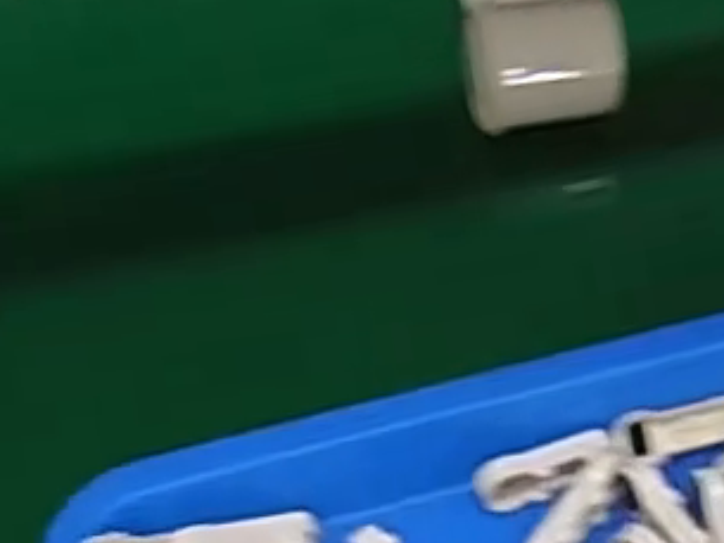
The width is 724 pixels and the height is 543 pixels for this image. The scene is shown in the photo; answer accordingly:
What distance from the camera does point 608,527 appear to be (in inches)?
17.83

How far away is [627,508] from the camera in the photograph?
454 mm

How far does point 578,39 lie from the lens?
58.8 centimetres

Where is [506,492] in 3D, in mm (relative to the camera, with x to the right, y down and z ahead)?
(49, 75, 457)

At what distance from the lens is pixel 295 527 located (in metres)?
0.45

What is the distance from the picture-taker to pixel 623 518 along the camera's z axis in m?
0.45

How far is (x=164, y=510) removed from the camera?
459 mm

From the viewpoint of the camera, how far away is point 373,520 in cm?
45.4

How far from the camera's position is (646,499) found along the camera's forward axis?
1.456 feet

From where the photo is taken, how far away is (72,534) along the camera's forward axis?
0.44 m
